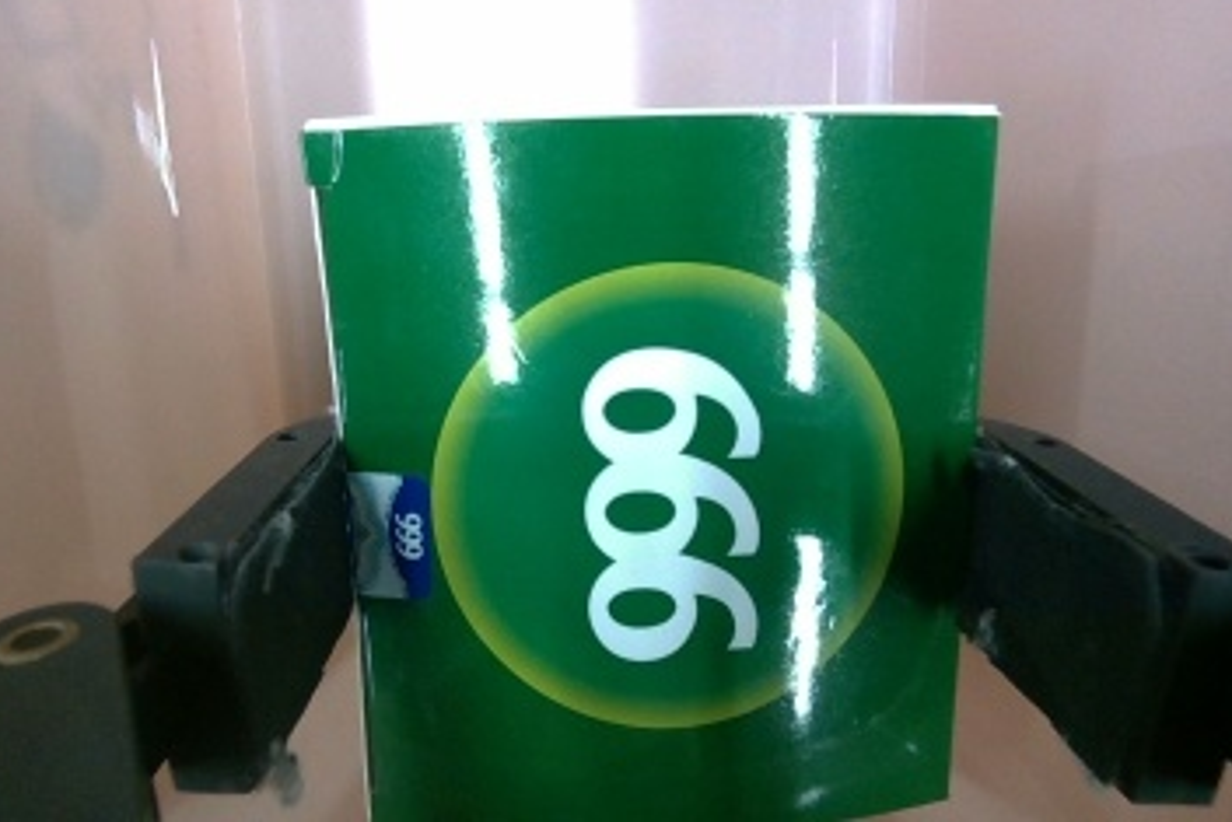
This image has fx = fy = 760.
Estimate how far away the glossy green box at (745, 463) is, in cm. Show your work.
Actual size ≈ 7.0 cm
Edges: (354, 466), (963, 462)
Size in the image = √((963 - 354)² + (466 - 462)²) = 609 px
Distance = focal length × actual size / size in the image = 760 × 7.0 / 609 = 8.7 cm
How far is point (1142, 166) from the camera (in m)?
0.18
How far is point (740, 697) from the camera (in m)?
0.09
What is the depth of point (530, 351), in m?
0.08
